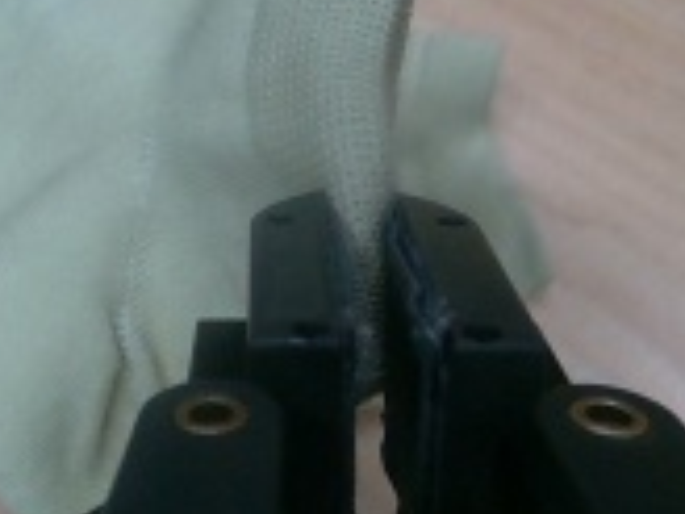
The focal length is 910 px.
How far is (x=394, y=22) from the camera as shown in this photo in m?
0.100

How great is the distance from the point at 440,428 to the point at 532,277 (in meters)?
0.147

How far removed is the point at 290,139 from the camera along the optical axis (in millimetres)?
103

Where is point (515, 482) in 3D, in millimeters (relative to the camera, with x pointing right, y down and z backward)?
(14, 19, -78)

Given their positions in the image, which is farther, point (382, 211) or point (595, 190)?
point (595, 190)

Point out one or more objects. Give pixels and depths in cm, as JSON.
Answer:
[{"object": "sock", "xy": [14, 85], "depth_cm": 13.2}]

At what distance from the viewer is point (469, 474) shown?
79mm

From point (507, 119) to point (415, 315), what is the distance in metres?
0.163

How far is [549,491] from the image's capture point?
7.1 centimetres

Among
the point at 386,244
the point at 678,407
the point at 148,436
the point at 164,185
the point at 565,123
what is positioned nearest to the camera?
the point at 148,436

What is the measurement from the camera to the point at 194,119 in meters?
0.117

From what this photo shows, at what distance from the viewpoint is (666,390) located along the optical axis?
0.214m

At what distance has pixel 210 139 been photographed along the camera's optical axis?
11.5 centimetres

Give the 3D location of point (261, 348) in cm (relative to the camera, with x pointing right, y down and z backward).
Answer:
(-0.7, 0.8, -7.6)

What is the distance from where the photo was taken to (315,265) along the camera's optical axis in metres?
0.087

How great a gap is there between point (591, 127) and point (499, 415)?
17.4cm

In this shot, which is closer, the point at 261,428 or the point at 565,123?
the point at 261,428
